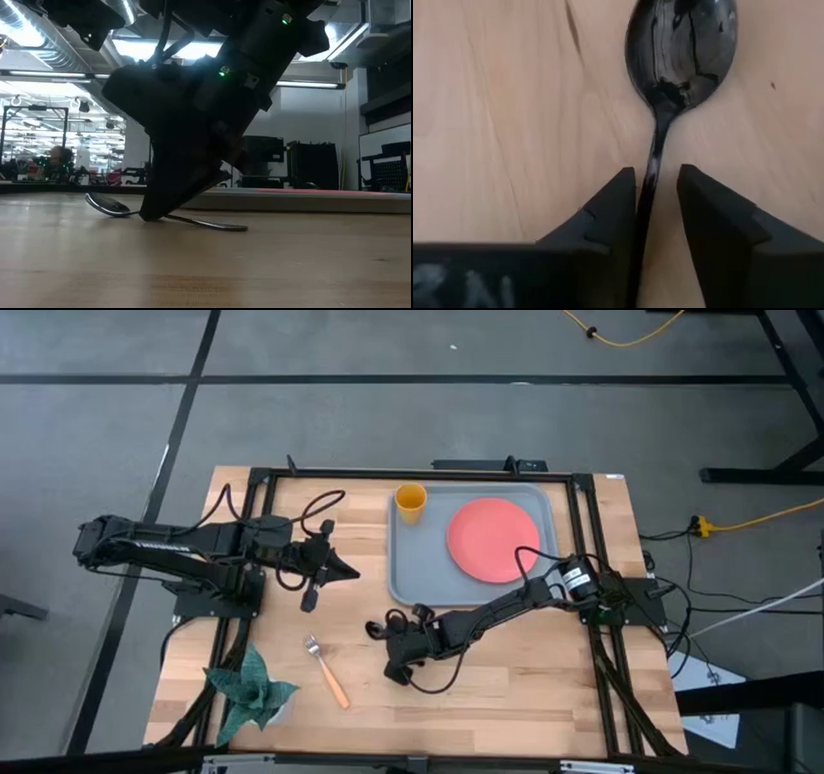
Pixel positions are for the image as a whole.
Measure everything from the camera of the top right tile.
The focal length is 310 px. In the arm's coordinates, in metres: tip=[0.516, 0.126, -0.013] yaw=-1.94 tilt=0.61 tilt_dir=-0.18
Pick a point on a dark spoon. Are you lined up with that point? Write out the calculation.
Dark spoon: at (683, 41)
Going straight down, the gripper lands at: (656, 190)
Offset right in the image ≈ 0.010 m
Offset up in the image ≈ 0.044 m
Image right, in the arm's axes = (cos(yaw), sin(yaw)) = (cos(-1.94), sin(-1.94)) = (-0.361, -0.933)
Image up, in the arm's axes = (-sin(yaw), cos(yaw)) = (0.933, -0.361)
Move = offset right · image right + offset up · image up = 0.010 · (-0.361, -0.933) + 0.044 · (0.933, -0.361) = (0.037, -0.025) m
Target = tip + move = (0.516, 0.126) + (0.037, -0.025) = (0.553, 0.101) m
Length of the move = √(0.037² + (-0.025)²) = 0.045 m
Lined up (within 0.02 m)? 0.045 ≥ 0.02, so no
